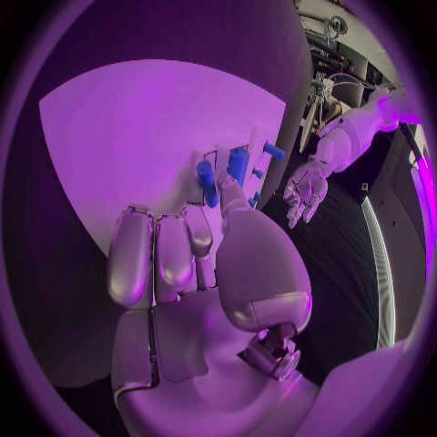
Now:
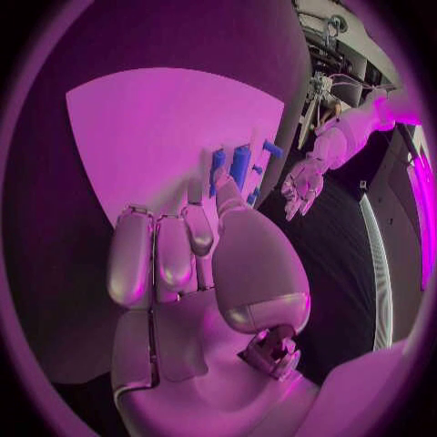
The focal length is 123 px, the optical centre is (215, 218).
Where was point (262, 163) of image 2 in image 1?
[263, 166]
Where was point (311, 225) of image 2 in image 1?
[313, 229]
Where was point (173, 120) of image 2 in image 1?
[157, 118]
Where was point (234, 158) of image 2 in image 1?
[230, 161]
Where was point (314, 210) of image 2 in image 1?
[317, 215]
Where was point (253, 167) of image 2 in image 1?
[253, 170]
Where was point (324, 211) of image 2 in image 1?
[326, 215]
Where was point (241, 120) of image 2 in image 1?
[239, 119]
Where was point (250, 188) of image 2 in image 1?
[250, 192]
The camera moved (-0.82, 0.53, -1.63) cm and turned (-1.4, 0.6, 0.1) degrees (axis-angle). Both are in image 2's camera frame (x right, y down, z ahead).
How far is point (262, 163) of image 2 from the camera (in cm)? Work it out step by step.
Same point in image 1: (263, 166)
Lens distortion: too large to triangulate
Estimated depth ~ 29.6 cm
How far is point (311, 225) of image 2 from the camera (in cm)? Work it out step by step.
Same point in image 1: (313, 229)
Lens distortion: too large to triangulate
Estimated depth ~ 104.9 cm
